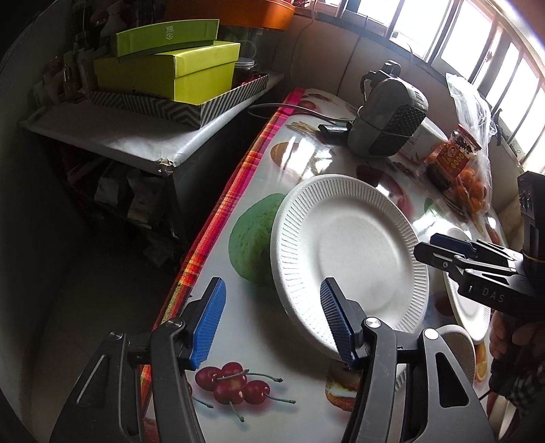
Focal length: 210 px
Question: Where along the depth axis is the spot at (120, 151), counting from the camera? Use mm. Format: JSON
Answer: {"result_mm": 201}

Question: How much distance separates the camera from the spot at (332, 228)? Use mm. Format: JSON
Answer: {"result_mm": 181}

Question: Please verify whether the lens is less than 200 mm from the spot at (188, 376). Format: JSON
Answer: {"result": true}

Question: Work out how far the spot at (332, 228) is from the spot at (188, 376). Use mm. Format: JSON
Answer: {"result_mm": 164}

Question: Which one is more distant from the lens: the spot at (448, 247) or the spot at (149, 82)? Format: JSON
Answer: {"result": "spot at (149, 82)"}

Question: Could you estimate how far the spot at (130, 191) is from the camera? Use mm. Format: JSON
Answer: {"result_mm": 437}

